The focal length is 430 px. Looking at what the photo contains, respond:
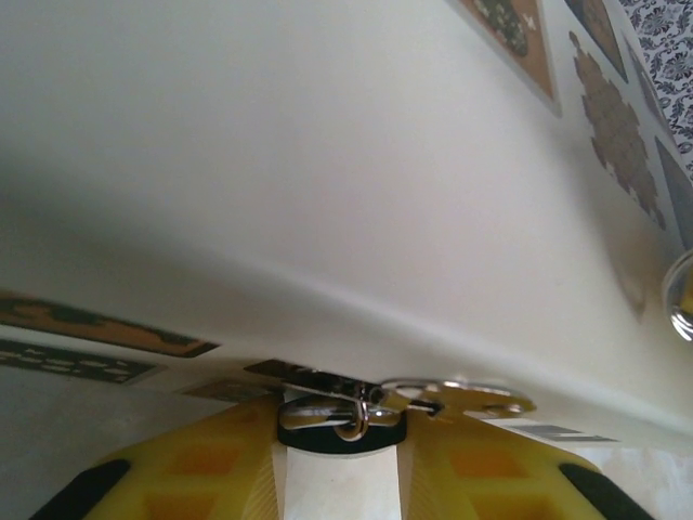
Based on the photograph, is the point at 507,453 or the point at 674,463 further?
the point at 674,463

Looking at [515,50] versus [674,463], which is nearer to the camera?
[515,50]

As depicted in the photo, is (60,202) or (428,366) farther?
(428,366)

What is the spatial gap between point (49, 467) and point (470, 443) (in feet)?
0.258

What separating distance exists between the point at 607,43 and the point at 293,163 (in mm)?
125

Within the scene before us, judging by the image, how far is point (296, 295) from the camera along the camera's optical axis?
0.038 meters

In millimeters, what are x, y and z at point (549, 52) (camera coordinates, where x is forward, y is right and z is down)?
(82, 41, -41)

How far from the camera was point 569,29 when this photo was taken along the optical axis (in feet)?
0.316

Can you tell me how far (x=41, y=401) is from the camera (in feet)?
0.271

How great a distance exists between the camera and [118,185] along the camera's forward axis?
31mm

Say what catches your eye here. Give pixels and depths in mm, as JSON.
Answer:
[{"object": "silver shackle", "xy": [325, 410], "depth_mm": 77}, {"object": "padlock", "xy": [341, 429], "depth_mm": 79}]

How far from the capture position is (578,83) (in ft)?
0.288

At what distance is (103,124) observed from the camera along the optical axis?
0.031 metres

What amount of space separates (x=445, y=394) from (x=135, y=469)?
47 millimetres

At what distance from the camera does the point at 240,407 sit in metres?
0.082

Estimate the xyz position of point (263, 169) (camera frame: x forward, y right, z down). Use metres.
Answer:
(0.037, -0.007, -0.008)

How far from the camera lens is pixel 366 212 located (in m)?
0.043

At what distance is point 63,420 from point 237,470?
0.046 m
